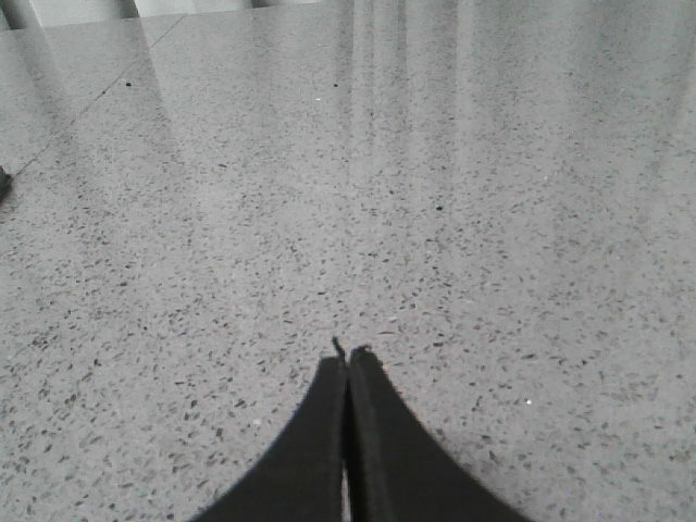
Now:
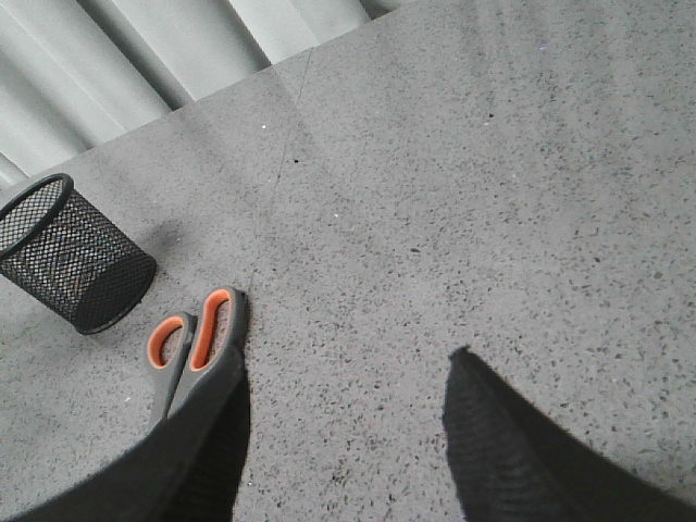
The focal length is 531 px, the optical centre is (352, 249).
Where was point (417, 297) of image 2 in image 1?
[208, 200]
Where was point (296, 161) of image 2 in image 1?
[128, 85]
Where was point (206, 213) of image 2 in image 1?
[1, 109]
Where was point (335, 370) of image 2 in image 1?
[86, 249]
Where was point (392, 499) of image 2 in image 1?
[97, 364]
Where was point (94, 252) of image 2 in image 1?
out of view
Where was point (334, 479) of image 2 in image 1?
[34, 343]
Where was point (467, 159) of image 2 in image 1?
[302, 110]
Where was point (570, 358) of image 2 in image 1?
[340, 258]
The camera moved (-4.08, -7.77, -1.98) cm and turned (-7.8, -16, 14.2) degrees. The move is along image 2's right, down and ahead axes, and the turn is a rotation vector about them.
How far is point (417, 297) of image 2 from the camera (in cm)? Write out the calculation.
In image 1: (208, 200)
Lens distortion: small
Without the rotation = (208, 200) rotated by (7.8, 16, -14.2) degrees = (341, 148)
Shift in y = 148 - 297 = -149 px
Pixels from centre = 148 - 249 = -101 px
Depth = (focal length × move down - pixels from centre × move ahead) / shift = (531 × (-7.77) - (-101) × (-1.98)) / (-149) = (-4125.87 - 199.98) / (-149) = -4325.85 / (-149) = 29.0 cm
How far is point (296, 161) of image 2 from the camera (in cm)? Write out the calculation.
In image 1: (128, 85)
Lens distortion: small
Without the rotation = (128, 85) rotated by (7.8, 16, -14.2) degrees = (241, 61)
Shift in y = 61 - 161 = -100 px
Pixels from centre = 61 - 249 = -188 px
Depth = (focal length × move down - pixels from centre × move ahead) / shift = (531 × (-7.77) - (-188) × (-1.98)) / (-100) = (-4125.87 - 372.24) / (-100) = -4498.11 / (-100) = 45.0 cm
